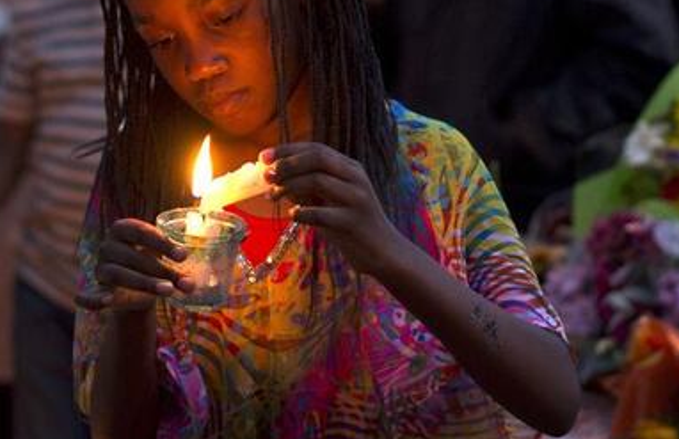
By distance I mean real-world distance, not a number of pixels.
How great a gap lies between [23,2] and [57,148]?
38 cm

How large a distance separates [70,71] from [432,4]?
914 millimetres

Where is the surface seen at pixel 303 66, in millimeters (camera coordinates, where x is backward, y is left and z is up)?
(-2713, 45, 191)

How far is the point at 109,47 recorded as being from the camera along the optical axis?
288 centimetres

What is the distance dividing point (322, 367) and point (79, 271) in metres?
0.35

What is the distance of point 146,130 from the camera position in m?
2.87

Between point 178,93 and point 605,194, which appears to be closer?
point 178,93

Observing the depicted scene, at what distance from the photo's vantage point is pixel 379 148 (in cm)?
273

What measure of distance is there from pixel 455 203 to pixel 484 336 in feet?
0.82

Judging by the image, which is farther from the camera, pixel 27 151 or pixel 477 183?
pixel 27 151

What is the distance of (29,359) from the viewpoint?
18.2ft

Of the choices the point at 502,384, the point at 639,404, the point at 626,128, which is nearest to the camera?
the point at 502,384

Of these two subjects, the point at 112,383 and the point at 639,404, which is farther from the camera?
the point at 639,404

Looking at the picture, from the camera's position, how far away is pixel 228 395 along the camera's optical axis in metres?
2.79

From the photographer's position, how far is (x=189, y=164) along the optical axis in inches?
113

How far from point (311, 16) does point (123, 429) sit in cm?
57

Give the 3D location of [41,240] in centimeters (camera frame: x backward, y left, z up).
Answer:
(-546, 75, -5)

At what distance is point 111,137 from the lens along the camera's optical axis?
114 inches

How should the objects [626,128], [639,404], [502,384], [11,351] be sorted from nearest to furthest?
[502,384]
[639,404]
[626,128]
[11,351]

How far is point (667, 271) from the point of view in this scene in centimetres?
434

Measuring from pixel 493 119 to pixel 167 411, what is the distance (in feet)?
8.33

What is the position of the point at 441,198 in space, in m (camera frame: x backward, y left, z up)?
(-2.74, -0.13, 0.03)

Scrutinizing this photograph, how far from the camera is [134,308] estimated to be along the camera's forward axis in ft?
8.41
